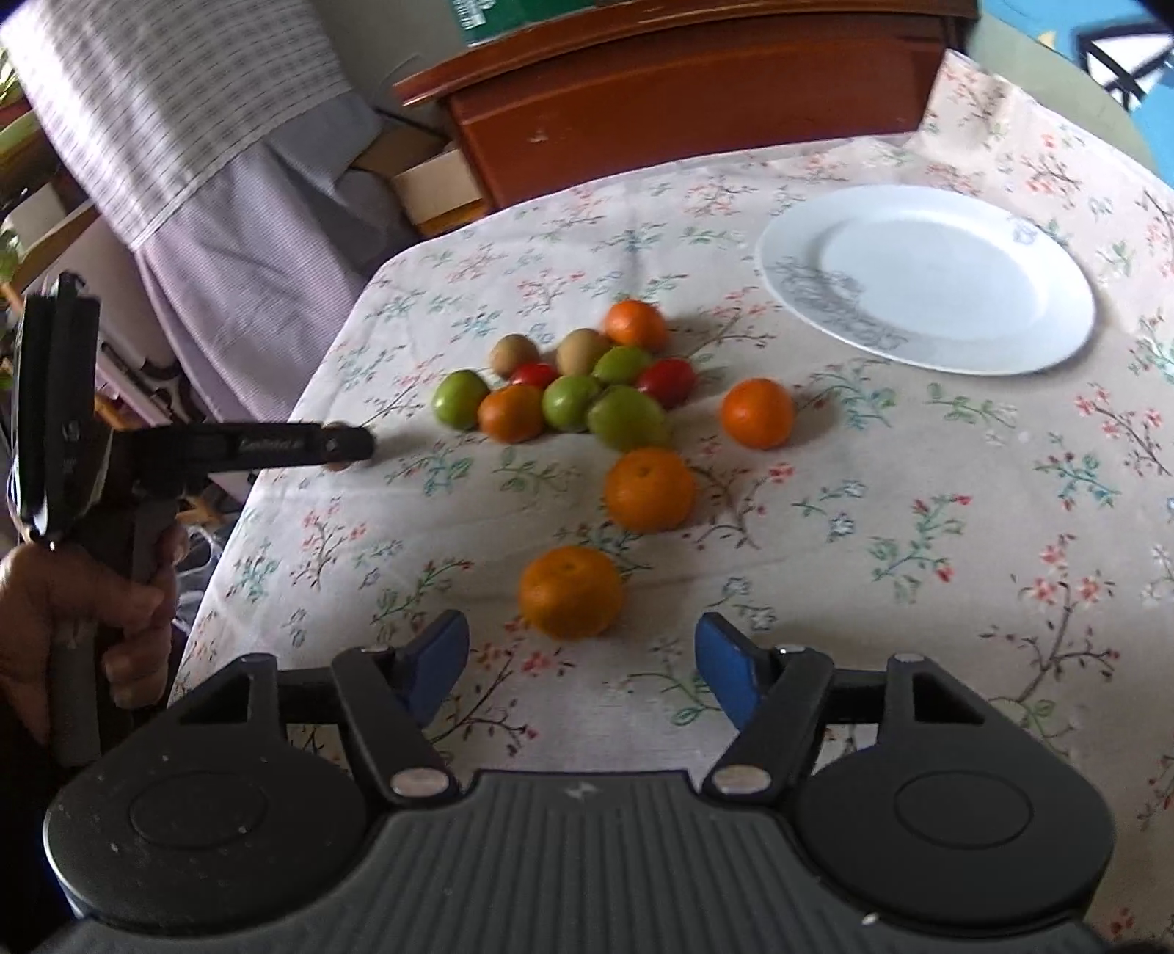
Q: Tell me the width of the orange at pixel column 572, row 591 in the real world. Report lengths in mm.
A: roughly 35 millimetres
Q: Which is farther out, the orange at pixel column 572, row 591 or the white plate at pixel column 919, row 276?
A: The white plate is further.
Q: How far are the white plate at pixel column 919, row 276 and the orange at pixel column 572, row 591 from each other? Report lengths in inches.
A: Roughly 10.2 inches.
